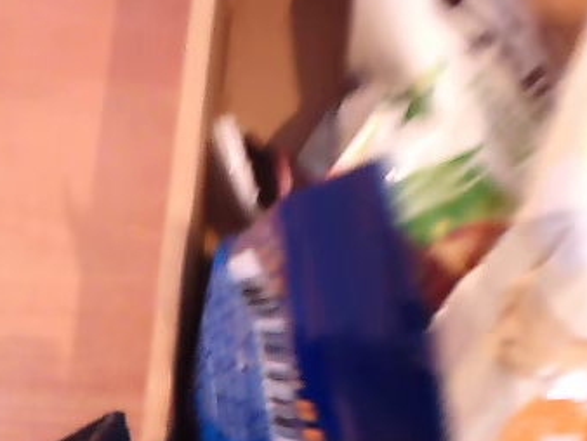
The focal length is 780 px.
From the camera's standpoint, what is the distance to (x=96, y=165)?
0.737 ft

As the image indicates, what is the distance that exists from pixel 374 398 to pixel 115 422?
4.7 centimetres

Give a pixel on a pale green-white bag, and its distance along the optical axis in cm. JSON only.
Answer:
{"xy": [455, 59], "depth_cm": 18.4}

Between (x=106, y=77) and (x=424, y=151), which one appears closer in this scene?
(x=424, y=151)

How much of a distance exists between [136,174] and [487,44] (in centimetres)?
10.2

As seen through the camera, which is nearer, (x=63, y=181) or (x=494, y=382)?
(x=494, y=382)

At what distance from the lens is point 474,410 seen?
6.57 inches

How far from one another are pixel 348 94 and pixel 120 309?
0.089 m

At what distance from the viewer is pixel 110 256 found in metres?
0.222

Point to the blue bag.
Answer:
[325,424]

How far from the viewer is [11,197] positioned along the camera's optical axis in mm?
222

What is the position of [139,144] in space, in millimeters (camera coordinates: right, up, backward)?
(-43, 21, -226)

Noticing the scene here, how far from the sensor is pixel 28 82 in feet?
0.741

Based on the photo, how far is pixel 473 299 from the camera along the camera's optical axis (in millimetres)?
170

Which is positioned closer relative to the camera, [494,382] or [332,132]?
[494,382]

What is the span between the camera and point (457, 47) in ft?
0.604

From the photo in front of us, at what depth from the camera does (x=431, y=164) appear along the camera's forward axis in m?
0.183

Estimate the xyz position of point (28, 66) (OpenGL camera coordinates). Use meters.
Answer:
(-0.073, 0.043, -0.226)

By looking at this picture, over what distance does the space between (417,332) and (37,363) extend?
0.494 ft
